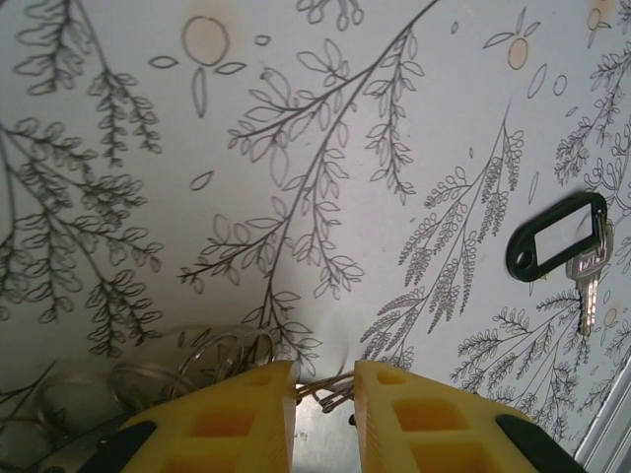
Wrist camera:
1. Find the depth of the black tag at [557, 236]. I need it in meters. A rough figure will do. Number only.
0.14
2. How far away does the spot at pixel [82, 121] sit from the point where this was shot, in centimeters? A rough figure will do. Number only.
7
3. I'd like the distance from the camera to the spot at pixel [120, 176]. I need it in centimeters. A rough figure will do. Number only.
8
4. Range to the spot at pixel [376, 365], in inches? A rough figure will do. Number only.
3
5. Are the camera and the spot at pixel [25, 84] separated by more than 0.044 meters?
Yes
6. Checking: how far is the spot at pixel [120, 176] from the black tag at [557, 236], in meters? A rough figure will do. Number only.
0.14
